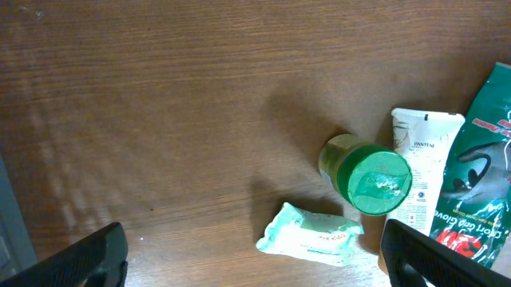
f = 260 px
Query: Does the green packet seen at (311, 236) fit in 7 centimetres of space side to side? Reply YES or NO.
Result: YES.
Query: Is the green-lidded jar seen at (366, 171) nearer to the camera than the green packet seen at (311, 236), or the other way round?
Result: The green-lidded jar.
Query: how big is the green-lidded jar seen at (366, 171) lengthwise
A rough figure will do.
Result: 10 centimetres or so.
